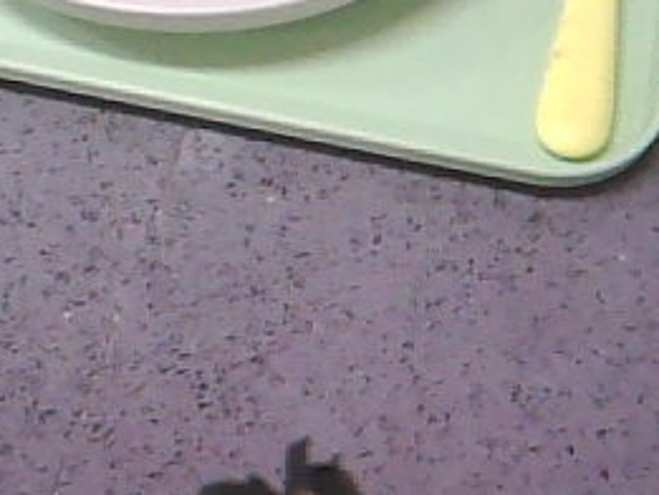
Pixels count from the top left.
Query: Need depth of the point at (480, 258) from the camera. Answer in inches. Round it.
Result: 14in
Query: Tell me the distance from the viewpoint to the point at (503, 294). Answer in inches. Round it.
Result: 14in
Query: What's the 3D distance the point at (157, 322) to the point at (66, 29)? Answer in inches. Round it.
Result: 4in
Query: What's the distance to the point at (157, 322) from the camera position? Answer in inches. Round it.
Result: 13in
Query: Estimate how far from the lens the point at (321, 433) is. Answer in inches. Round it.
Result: 13in
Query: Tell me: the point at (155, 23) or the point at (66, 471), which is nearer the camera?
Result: the point at (66, 471)
